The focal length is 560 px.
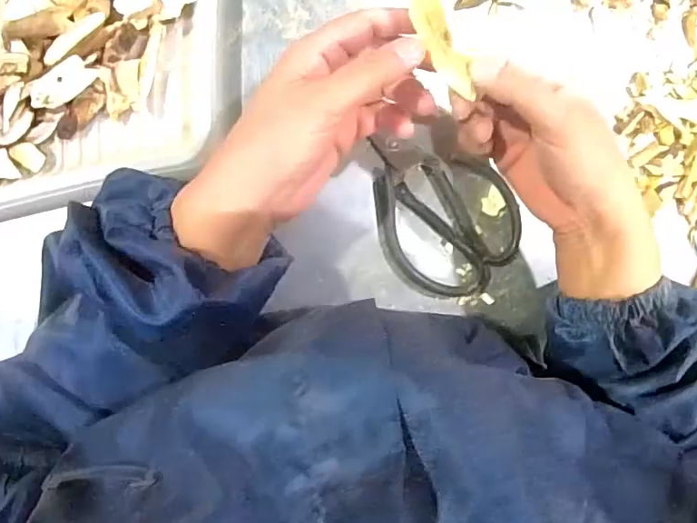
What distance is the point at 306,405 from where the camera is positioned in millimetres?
202

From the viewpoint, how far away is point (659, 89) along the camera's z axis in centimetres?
41.0

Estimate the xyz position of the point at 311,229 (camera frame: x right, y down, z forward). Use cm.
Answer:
(-2.6, -2.2, 38.4)

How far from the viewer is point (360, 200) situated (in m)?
0.390

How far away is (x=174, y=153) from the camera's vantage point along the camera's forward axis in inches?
14.35

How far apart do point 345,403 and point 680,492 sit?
0.552 ft

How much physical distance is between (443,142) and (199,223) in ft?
0.631

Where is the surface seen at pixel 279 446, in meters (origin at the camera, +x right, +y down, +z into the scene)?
(-0.028, 0.065, 0.195)

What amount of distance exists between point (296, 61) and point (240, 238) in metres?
0.097

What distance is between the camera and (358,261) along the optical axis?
39.6 cm

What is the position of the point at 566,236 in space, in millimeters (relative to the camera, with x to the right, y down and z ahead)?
(132, -17, 322)

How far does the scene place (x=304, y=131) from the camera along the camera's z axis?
0.910 feet

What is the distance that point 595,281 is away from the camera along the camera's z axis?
31.6cm

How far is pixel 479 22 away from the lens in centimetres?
38.9

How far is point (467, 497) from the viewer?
171 mm
